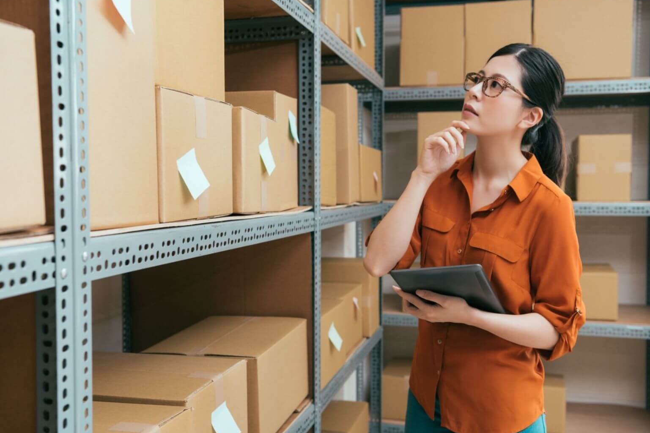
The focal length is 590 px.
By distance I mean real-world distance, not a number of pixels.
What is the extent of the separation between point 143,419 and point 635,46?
3.08 m

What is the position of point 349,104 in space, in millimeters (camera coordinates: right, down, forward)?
(89, -397, 2090)

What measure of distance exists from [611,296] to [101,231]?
8.23 ft

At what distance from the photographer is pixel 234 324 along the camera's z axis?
1.54 meters

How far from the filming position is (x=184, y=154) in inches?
38.2

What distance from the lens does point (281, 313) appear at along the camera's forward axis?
5.42 feet

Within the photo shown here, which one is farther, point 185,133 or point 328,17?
point 328,17

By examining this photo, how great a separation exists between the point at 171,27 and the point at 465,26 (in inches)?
81.8

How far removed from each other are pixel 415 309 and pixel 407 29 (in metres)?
1.82

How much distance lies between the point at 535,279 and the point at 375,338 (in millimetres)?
1369

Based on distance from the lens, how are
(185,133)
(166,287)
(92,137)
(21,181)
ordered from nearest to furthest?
(21,181) → (92,137) → (185,133) → (166,287)

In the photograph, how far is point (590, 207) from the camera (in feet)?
8.71

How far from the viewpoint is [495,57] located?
1.46m

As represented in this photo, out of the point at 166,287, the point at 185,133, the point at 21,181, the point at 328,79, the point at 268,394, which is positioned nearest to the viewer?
the point at 21,181

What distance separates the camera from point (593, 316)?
106 inches

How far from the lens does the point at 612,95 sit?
2.96 meters

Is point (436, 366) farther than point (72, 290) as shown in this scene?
Yes

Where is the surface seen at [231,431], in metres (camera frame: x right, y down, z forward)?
(-0.18, 0.41, 1.11)

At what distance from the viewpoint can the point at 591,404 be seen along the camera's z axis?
10.1 feet

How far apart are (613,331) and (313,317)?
1698 millimetres

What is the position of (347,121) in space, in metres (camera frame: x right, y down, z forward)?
(0.08, -0.33, 2.06)

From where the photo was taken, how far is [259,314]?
65.4 inches

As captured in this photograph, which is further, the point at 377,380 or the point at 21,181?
the point at 377,380
